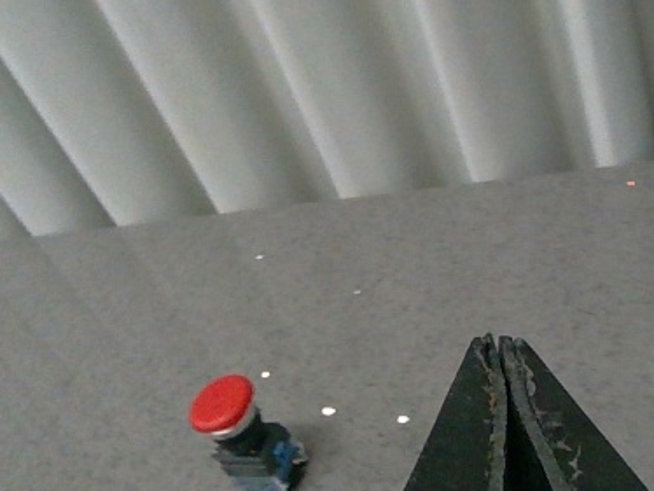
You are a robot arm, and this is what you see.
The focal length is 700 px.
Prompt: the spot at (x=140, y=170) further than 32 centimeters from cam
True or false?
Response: true

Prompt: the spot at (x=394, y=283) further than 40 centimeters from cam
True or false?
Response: true

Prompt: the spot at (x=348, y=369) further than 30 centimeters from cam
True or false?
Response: true

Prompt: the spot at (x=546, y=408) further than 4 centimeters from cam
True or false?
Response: true

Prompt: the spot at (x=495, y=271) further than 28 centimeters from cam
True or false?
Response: true

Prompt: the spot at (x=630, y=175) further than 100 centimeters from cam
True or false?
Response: false

